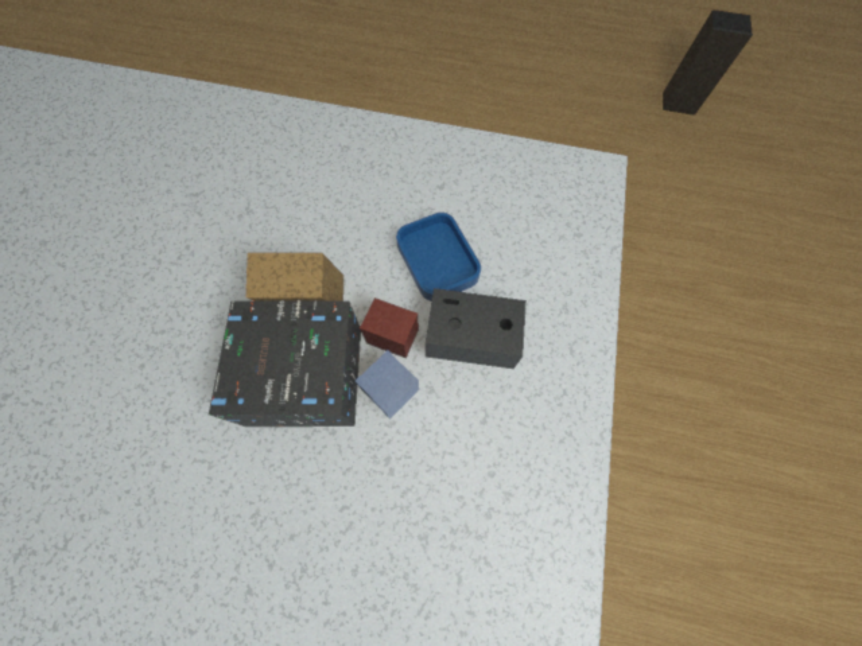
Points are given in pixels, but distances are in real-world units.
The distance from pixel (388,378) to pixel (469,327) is 10 centimetres.
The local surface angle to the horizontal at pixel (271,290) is 18°.
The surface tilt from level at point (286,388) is 0°.
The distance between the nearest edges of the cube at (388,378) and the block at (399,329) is 1 centimetre.
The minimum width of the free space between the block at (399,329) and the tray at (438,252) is 4 centimetres.
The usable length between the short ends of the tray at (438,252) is 9 centimetres.
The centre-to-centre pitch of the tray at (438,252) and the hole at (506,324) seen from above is 12 centimetres.
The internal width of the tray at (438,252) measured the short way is 7 centimetres.
